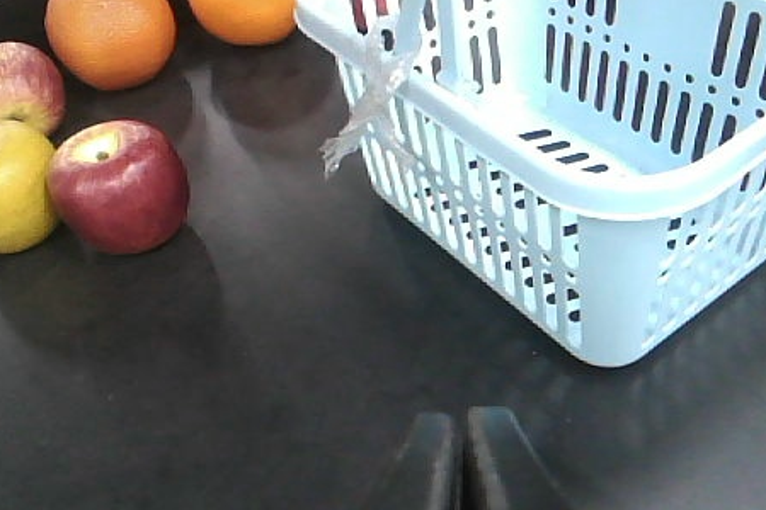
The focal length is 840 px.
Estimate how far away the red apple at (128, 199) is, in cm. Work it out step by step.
Actual span ≈ 8.3 cm
Edge pixels: (85, 129), (156, 245)
Apparent span = √((156 - 85)² + (245 - 129)²) = 136 px
Distance from the camera = focal length × actual span / apparent span = 840 × 8.3 / 136 = 51.3 cm
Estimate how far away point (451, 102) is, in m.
0.37
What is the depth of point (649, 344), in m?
0.43
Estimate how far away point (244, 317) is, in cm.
49.6
